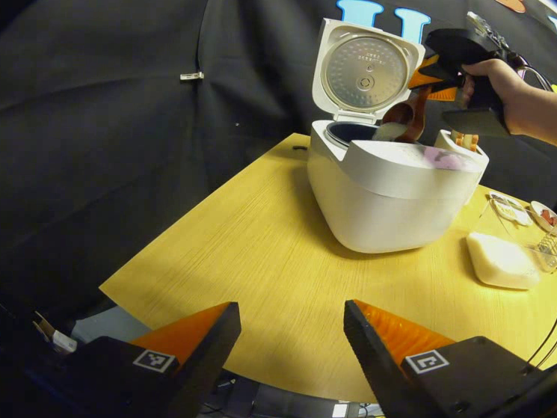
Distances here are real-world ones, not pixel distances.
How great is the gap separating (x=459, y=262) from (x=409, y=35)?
78.5cm

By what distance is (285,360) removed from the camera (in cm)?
21.5

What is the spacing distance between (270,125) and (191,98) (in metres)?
0.320

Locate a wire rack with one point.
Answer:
(555, 247)

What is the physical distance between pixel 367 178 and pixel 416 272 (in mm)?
208

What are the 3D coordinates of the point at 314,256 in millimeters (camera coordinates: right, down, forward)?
(54, 82, 356)

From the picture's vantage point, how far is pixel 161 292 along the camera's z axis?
10.73 inches

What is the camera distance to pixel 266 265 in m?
0.333

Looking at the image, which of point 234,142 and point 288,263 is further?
point 234,142

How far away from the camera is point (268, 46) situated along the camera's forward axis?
64.5 cm

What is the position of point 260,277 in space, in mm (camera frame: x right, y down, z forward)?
(-25, 107, 315)

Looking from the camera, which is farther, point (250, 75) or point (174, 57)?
point (250, 75)

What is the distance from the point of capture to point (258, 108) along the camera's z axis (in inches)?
31.11

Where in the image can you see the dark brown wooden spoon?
[405,120]

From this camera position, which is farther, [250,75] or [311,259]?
[250,75]

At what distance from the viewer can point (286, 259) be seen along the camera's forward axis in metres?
0.347

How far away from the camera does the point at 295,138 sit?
77.5 centimetres

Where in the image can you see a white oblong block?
(501,260)

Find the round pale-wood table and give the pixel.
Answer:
[258,260]

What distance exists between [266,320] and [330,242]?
0.183 meters

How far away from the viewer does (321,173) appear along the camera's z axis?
398mm
